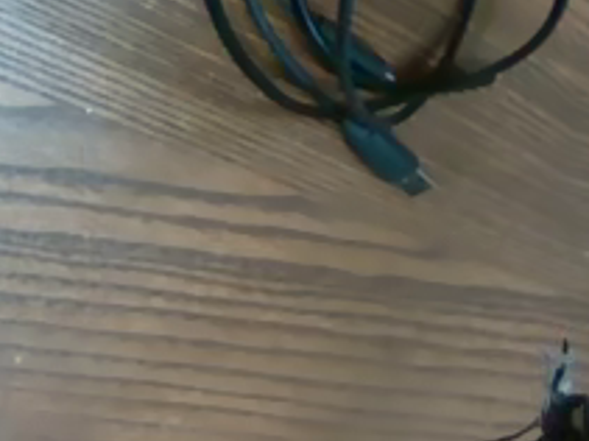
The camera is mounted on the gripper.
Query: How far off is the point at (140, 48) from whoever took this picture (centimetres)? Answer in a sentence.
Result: The estimated depth of the point at (140, 48) from the camera is 29.9 centimeters.
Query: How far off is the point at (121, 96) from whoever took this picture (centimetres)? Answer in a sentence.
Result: The estimated depth of the point at (121, 96) from the camera is 29.6 centimeters.
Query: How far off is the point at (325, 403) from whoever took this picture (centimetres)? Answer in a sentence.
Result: The estimated depth of the point at (325, 403) from the camera is 36.4 centimeters.
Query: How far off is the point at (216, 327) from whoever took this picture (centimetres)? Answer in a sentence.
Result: The estimated depth of the point at (216, 327) from the camera is 33.1 centimeters.
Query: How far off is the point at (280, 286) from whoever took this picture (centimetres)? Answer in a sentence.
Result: The estimated depth of the point at (280, 286) from the camera is 34.5 centimeters.
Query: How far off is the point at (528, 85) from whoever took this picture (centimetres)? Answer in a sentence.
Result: The estimated depth of the point at (528, 85) from the camera is 41.5 centimeters.
